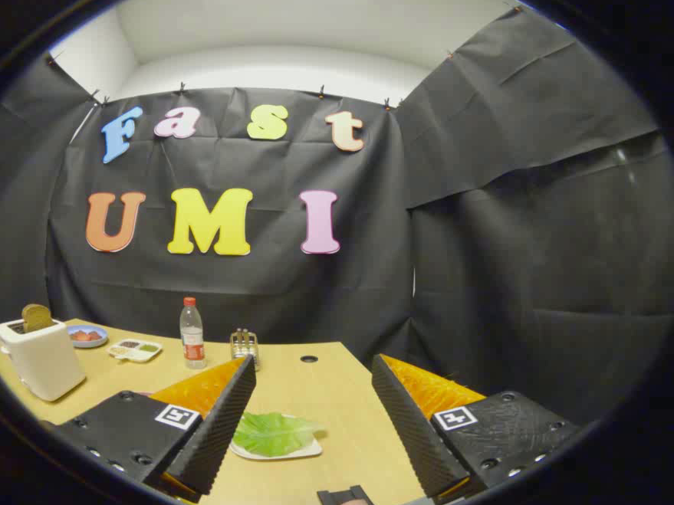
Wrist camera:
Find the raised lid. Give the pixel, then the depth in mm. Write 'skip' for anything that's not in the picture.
skip
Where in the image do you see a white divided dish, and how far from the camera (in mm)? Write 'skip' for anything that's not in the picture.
(134, 350), 499 mm
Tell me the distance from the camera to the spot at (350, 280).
1088 mm
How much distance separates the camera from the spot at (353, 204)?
1103 mm
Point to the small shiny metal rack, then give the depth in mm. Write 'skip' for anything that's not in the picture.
(244, 345), 592 mm
